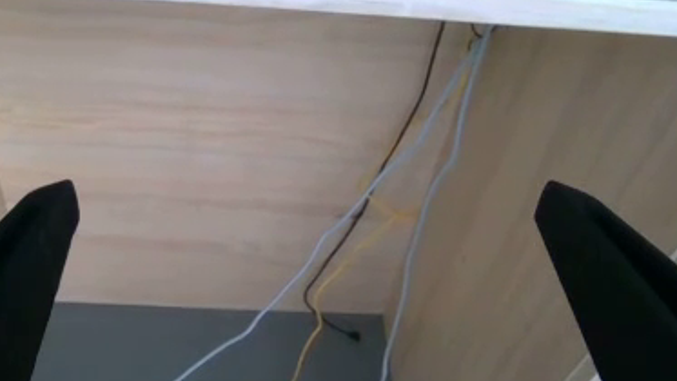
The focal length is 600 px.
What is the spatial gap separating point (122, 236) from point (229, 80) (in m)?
0.419

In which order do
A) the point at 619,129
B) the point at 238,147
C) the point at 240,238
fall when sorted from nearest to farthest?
1. the point at 619,129
2. the point at 238,147
3. the point at 240,238

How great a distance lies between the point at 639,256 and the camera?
5.29 inches

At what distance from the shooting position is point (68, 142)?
97.7 cm

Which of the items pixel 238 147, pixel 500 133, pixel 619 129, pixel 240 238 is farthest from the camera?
pixel 240 238

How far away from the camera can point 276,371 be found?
4.033 ft

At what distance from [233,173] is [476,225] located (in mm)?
421

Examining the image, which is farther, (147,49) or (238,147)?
(238,147)

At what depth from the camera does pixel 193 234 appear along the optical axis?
1.150 metres

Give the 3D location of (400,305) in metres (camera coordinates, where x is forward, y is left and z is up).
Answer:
(1.228, -0.122, -0.234)

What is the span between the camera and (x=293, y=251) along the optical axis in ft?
3.943

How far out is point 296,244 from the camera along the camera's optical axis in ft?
3.888

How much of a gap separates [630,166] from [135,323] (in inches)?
39.99

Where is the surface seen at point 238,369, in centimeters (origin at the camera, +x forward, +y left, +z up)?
(122.0, 20.8, -37.2)

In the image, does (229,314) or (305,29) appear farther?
(229,314)

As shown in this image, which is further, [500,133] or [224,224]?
[224,224]

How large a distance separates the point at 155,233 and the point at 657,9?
1012mm

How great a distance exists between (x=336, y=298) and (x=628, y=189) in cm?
79.9

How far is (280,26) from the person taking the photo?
0.880 m

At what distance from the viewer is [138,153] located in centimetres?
100.6

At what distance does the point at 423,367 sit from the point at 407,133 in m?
0.416

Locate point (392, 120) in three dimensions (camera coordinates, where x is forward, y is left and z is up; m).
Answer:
(1.003, -0.086, 0.112)

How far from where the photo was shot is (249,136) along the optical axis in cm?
100.4
